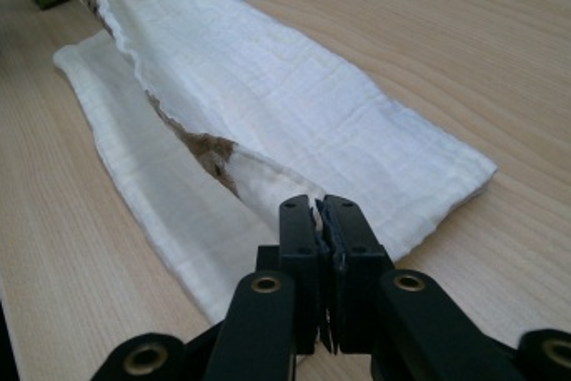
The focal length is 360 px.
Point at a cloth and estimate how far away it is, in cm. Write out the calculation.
Pixel: (240, 120)
Edge pixels: (137, 218), (340, 58)
Span in the image = √((340 - 137)² + (218 - 58)²) = 258 px
Actual span ≈ 14.9 cm
Depth = focal length × actual span / span in the image = 360 × 14.9 / 258 = 20.8 cm
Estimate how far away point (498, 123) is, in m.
0.188
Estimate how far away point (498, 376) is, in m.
0.047
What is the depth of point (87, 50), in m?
0.270
